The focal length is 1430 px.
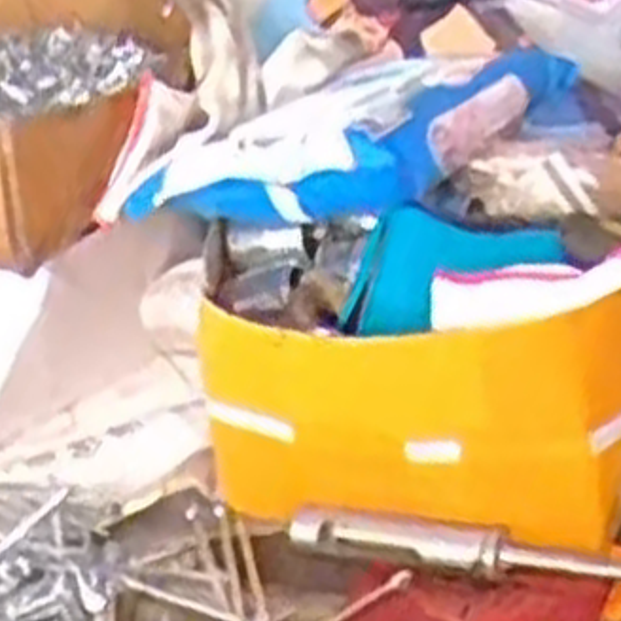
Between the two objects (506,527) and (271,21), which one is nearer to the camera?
(506,527)

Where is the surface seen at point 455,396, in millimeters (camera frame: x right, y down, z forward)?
(48, 29, 474)

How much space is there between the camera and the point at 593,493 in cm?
49.3

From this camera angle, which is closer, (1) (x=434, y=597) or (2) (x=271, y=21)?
(1) (x=434, y=597)

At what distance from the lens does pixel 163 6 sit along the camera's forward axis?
671 millimetres

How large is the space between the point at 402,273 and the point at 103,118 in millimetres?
128

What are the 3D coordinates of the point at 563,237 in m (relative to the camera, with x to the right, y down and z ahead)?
(0.090, -0.026, 0.509)

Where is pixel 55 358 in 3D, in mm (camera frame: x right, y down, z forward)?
(-111, 21, 633)

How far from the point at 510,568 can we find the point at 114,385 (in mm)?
240

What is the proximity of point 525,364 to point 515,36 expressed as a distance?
0.30 metres

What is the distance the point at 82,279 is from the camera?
0.63 metres

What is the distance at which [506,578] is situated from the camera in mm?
486

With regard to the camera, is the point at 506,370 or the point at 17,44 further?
the point at 17,44

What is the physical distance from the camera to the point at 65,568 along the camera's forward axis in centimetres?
50.3

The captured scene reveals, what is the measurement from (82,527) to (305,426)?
0.320 feet

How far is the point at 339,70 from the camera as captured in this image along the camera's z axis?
0.62 metres

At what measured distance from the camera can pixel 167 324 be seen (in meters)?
0.64

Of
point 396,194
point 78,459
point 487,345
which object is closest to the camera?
point 487,345

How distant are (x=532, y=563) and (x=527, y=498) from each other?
0.02 metres

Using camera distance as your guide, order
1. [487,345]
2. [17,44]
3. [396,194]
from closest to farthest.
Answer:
[487,345] → [396,194] → [17,44]

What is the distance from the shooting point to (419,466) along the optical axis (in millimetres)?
494

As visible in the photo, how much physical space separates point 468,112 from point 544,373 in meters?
0.13

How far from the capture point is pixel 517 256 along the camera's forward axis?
0.52 m
